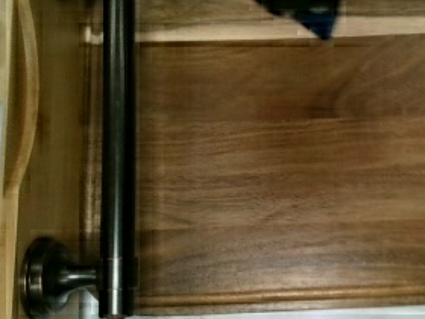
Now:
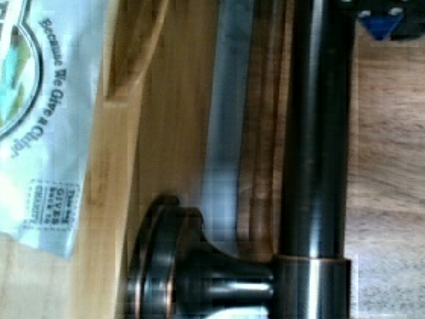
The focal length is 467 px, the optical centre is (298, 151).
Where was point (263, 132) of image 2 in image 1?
[88, 192]
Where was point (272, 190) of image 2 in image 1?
[96, 225]
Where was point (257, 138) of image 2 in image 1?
[85, 196]
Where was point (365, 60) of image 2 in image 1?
[148, 142]
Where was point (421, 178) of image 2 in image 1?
[183, 207]
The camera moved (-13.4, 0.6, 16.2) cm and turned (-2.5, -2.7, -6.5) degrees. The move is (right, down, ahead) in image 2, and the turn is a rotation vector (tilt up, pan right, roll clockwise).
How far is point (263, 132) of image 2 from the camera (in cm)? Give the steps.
In image 1: (88, 192)
Lens distortion: small
Without the rotation = (88, 192) rotated by (2.5, 2.7, 6.5) degrees = (112, 149)
Disparity in x = 112 - 263 = -151 px
Pixels from centre = 112 - 298 = -186 px
Depth = (focal length * move right - pixels from centre * move ahead) / disparity = (467 * (-13.4) - (-186) * 16.2) / (-151) = (-6257.8 - (-3013.2)) / (-151) = -3244.6 / (-151) = 21.5 cm
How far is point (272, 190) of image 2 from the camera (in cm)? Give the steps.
In image 1: (96, 225)
Lens distortion: small
Without the rotation = (96, 225) rotated by (2.5, 2.7, 6.5) degrees = (117, 182)
Disparity in x = 117 - 272 = -155 px
Pixels from centre = 117 - 298 = -181 px
Depth = (focal length * move right - pixels from centre * move ahead) / disparity = (467 * (-13.4) - (-181) * 16.2) / (-155) = (-6257.8 - (-2932.2)) / (-155) = -3325.6 / (-155) = 21.5 cm
